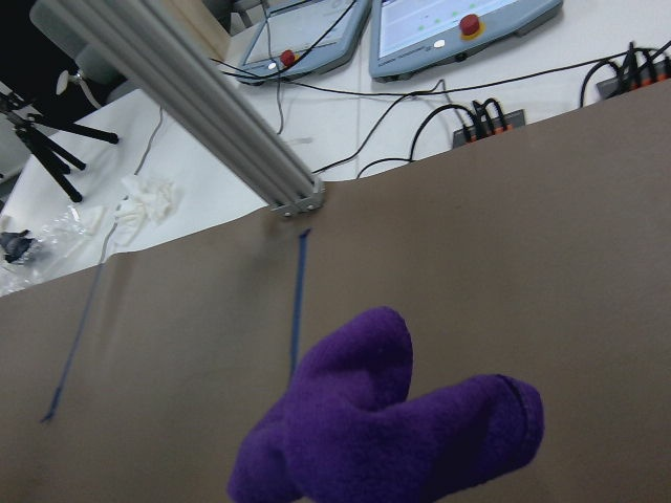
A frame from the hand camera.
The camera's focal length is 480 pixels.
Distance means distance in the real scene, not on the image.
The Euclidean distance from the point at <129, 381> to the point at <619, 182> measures 555 millimeters.
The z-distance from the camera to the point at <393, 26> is 815 millimeters.
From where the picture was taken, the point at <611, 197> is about 409 millimeters away.
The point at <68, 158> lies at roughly 1130 millimeters from the camera.
